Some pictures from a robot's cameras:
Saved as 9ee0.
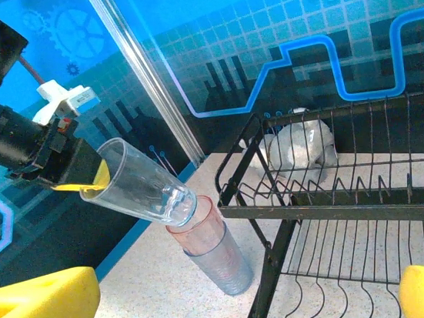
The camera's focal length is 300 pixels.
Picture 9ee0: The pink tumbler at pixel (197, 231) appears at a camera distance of 17.8 in.
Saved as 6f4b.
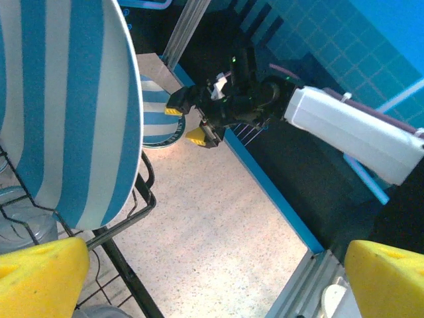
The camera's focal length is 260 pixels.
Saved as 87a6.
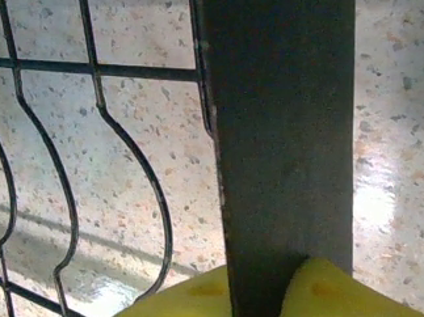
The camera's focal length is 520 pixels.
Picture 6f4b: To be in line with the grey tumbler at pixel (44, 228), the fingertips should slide 6.8 in to the left.
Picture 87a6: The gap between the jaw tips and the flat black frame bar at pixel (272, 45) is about 1.9 in.
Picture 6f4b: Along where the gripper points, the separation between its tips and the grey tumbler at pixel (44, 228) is 5.0 in.
